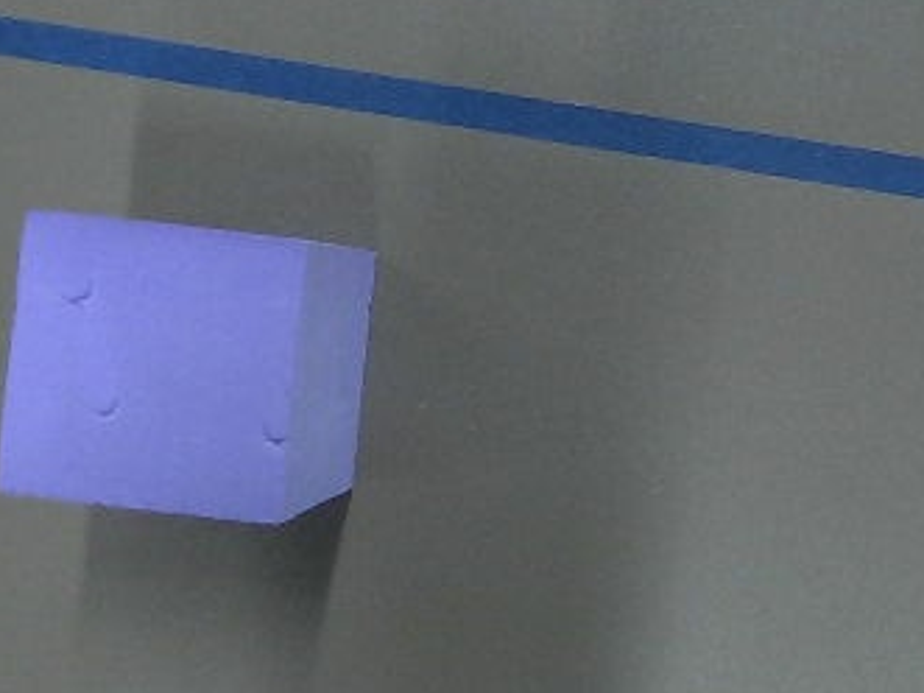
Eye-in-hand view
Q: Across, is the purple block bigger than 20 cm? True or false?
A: False
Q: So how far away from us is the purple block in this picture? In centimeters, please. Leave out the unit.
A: 27.2
